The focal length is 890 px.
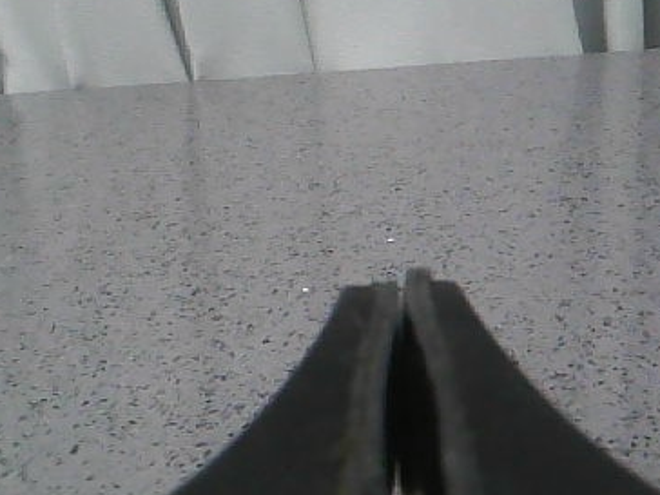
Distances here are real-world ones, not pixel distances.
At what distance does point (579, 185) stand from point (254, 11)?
298 mm

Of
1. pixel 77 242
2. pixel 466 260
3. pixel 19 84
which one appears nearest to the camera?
pixel 466 260

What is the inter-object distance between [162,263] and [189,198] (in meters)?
0.068

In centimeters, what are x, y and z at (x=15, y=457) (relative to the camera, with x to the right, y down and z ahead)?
(-8.9, 5.9, 27.3)

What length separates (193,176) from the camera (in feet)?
1.505

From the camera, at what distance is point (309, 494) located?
2.83 inches

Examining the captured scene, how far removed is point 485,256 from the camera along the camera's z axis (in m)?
0.346

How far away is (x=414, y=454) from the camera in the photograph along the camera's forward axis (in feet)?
0.329

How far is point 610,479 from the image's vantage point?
7.3 centimetres

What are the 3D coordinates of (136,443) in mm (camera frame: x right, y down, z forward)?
(-55, 55, 272)

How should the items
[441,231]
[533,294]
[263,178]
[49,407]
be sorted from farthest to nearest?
1. [263,178]
2. [441,231]
3. [533,294]
4. [49,407]

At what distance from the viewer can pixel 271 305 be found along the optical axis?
1.090 feet

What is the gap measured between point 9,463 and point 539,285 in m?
0.179

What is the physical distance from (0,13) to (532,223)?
1.409 feet

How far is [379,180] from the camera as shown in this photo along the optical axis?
428mm

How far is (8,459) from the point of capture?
0.273 metres

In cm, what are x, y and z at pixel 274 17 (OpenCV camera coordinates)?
(-3.9, -15.8, 60.5)

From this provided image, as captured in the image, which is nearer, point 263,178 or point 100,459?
point 100,459

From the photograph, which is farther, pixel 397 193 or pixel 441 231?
pixel 397 193

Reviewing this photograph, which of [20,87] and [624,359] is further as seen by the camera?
[20,87]

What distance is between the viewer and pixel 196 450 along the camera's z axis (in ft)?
0.866

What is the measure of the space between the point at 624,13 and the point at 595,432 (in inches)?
16.47

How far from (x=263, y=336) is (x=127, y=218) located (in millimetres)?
134
